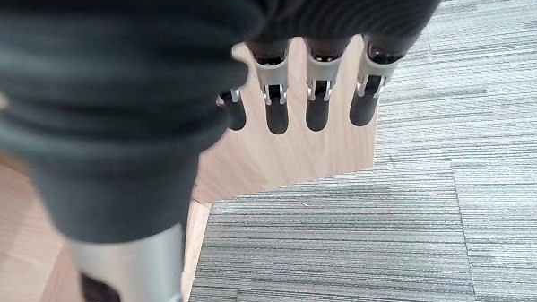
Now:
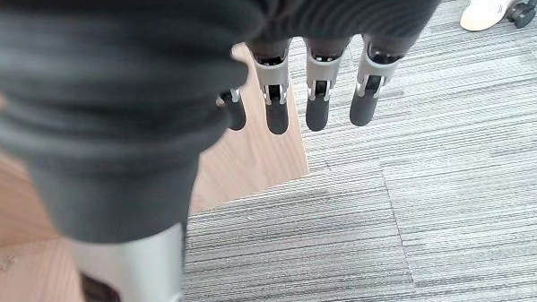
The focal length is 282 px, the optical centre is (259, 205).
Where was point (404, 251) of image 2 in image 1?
[469, 261]
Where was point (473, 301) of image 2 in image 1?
out of view
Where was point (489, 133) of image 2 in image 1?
out of view
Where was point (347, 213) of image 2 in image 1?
[408, 213]
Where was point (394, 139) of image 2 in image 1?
[471, 140]
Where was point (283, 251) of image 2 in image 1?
[336, 241]
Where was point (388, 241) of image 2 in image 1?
[451, 248]
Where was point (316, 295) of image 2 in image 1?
[366, 290]
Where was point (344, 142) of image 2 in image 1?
[413, 138]
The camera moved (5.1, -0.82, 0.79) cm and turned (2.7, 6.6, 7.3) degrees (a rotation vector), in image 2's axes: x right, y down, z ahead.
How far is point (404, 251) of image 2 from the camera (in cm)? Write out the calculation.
In image 1: (469, 261)
Lens distortion: small
With the camera's turn undone = (469, 261) rotated by (-2.7, -6.6, -7.3) degrees = (429, 247)
Parallax in x = 429 - 404 = 25 px
Pixels from centre = 429 - 259 = 170 px
Depth = (focal length × move right - pixels from centre × move ahead) / parallax = (282 × 5.1 - 170 × 0.79) / 25 = (1438.2 - 134.3) / 25 = 1303.9 / 25 = 52.2 cm
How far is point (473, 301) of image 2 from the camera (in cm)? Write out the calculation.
In image 1: out of view, so can't triangulate
Estimated depth ≈ 47.4 cm
